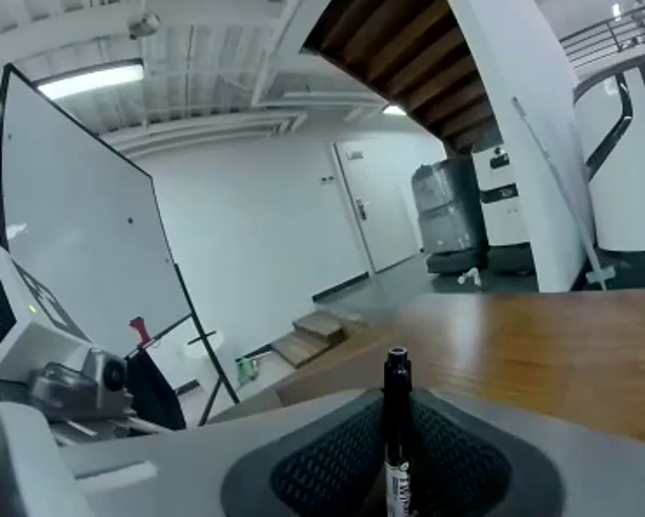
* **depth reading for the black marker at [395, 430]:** 0.09 meters
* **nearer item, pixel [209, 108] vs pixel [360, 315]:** Pixel [360, 315]
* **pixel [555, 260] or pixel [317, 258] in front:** Pixel [555, 260]
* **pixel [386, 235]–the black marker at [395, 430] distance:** 3.55 meters
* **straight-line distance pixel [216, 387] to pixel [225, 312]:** 1.35 meters
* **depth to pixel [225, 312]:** 2.81 meters
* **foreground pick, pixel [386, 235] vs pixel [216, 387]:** Pixel [216, 387]
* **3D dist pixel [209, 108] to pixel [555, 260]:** 3.30 meters
